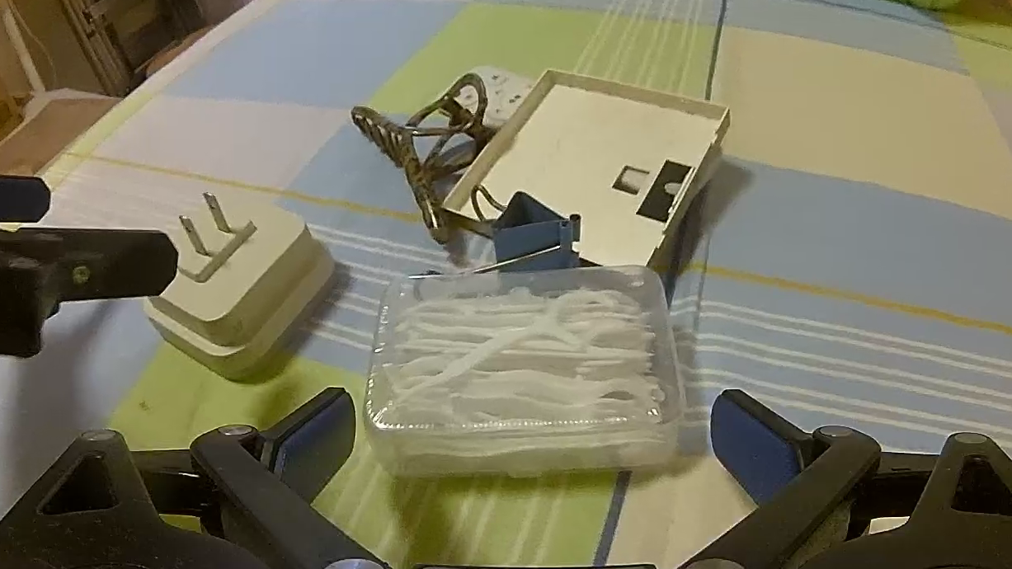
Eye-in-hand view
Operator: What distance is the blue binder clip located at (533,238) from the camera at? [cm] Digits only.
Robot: 18.9
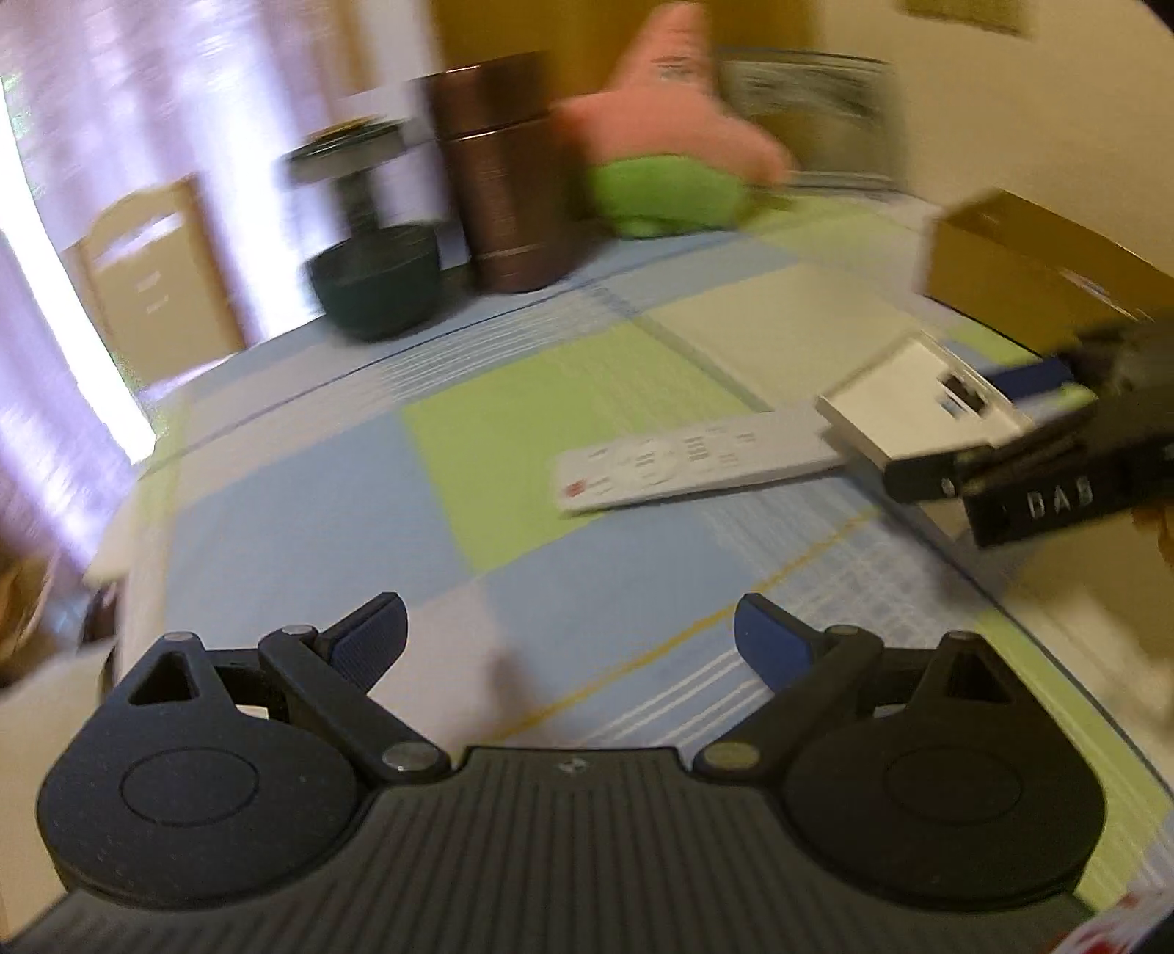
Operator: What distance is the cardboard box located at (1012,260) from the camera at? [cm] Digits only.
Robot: 26.5
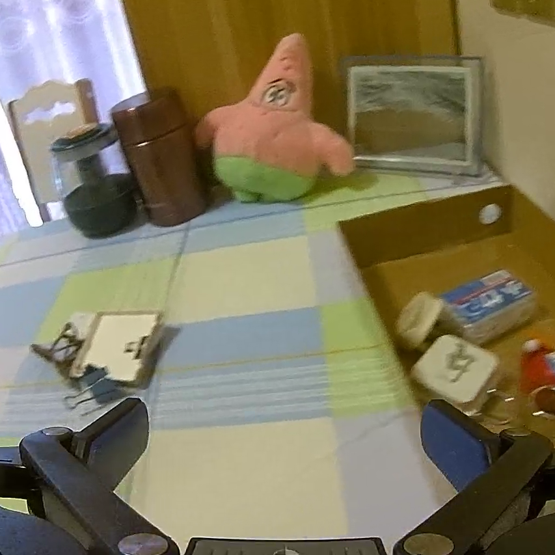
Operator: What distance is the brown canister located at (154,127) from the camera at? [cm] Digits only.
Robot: 64.1
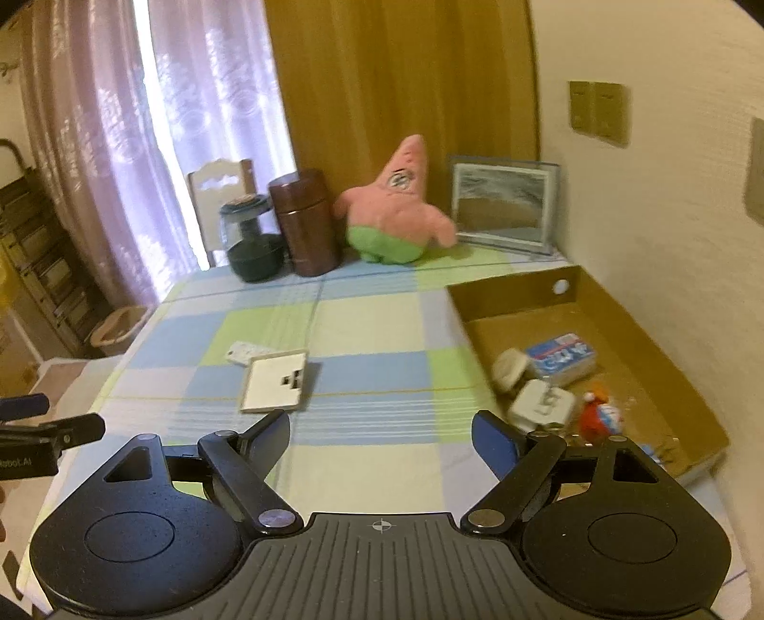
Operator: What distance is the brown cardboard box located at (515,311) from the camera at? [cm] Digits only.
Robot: 49.1
